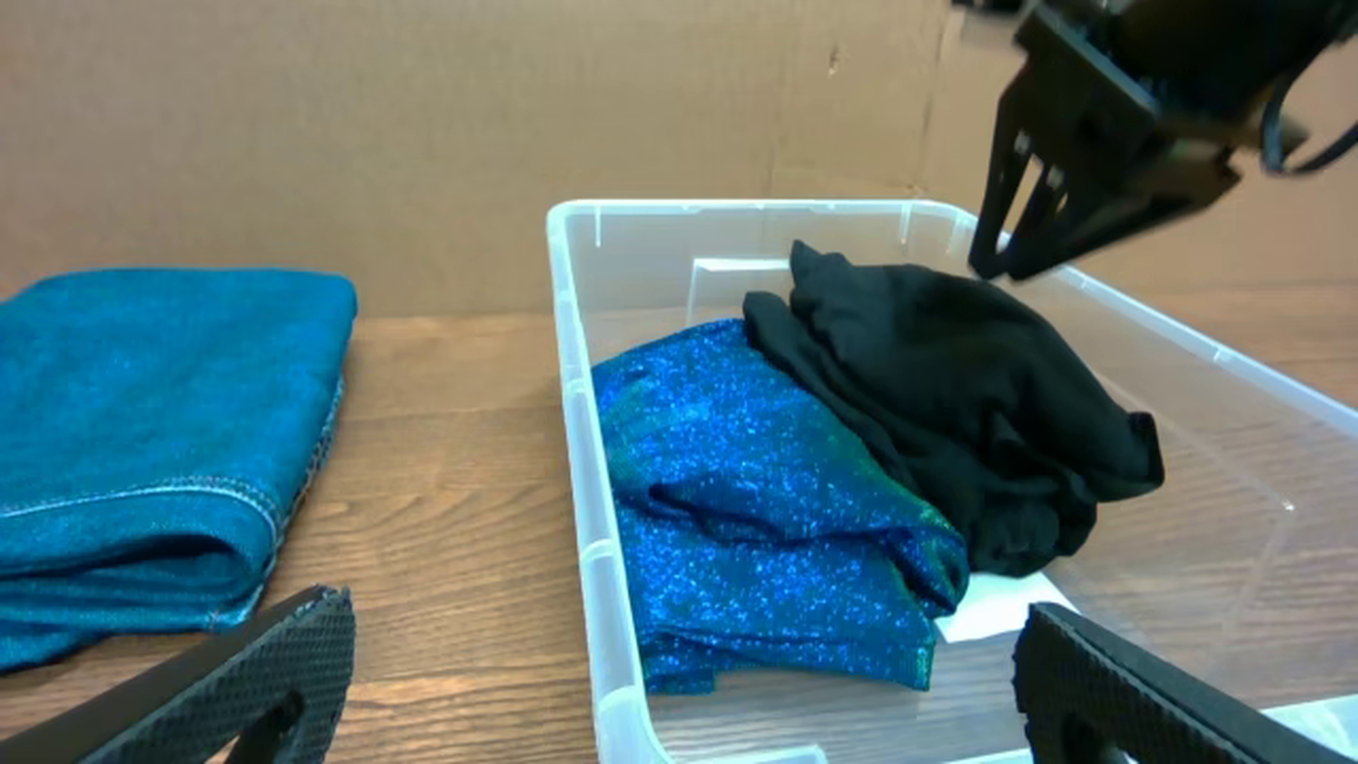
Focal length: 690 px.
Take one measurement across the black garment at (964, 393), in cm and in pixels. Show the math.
Physical size ~ 20.5 cm
Endpoints: (827, 255), (1093, 523)
Apparent size = sqrt((1093 - 827)**2 + (523 - 255)**2) = 378 px
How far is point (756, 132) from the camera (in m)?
0.58
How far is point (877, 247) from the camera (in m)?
0.47
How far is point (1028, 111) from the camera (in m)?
0.26
